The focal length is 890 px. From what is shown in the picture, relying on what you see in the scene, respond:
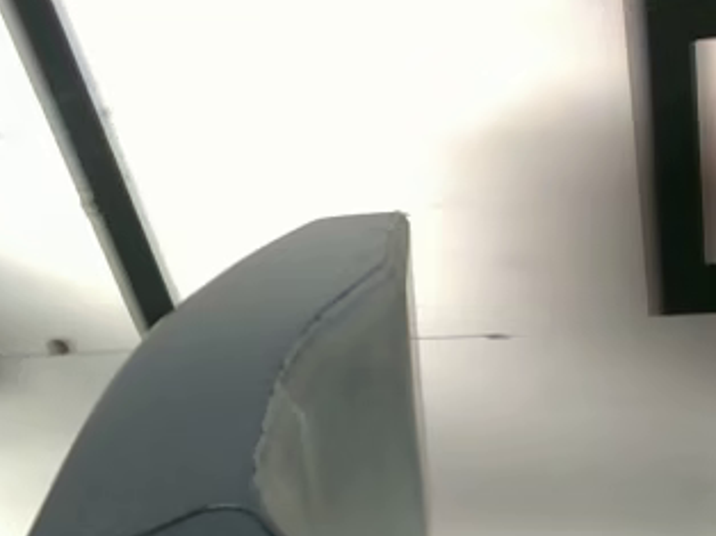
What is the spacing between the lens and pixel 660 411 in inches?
12.02

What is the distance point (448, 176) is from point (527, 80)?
40 mm

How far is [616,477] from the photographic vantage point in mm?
325

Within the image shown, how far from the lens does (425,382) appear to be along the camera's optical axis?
1.067 ft

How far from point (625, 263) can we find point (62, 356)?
0.737 ft

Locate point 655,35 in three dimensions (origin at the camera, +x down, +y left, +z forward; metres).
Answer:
(-0.064, -0.082, 0.244)

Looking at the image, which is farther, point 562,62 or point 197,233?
point 197,233

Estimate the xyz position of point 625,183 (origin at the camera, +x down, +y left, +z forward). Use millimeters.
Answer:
(-25, -81, 267)

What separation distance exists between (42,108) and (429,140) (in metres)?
0.133

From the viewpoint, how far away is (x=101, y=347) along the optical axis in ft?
1.171

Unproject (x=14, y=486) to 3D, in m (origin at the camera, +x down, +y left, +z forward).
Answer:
(0.102, 0.159, 0.417)

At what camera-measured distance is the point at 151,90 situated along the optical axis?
0.960 ft

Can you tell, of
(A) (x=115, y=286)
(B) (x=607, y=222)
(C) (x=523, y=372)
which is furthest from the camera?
(A) (x=115, y=286)

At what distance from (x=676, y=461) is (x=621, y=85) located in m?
0.142

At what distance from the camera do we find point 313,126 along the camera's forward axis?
28.4 centimetres

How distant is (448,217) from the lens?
289mm

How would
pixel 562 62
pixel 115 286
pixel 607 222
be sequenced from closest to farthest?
pixel 562 62 → pixel 607 222 → pixel 115 286

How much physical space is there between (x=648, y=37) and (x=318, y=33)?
0.313ft

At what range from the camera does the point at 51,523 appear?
0.077m

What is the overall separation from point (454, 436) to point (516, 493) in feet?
0.116

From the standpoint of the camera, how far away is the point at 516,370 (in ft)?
1.022

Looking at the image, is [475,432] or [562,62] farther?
[475,432]

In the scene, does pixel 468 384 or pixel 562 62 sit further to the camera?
pixel 468 384
